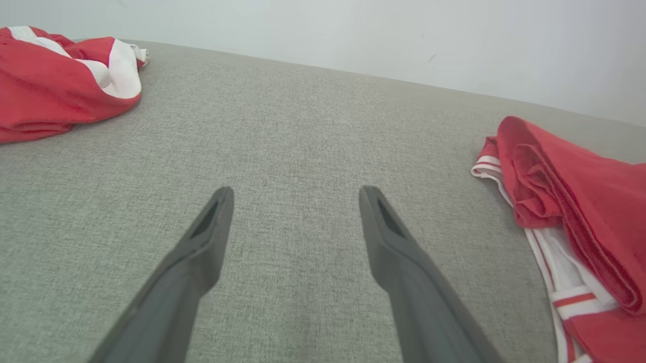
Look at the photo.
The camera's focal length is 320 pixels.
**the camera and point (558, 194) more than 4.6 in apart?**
yes

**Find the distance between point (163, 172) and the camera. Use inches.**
Maybe 8.1 in.

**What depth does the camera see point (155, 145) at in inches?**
Looks like 8.9 in.

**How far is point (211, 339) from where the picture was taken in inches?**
The camera is 5.6 in from point (211, 339).

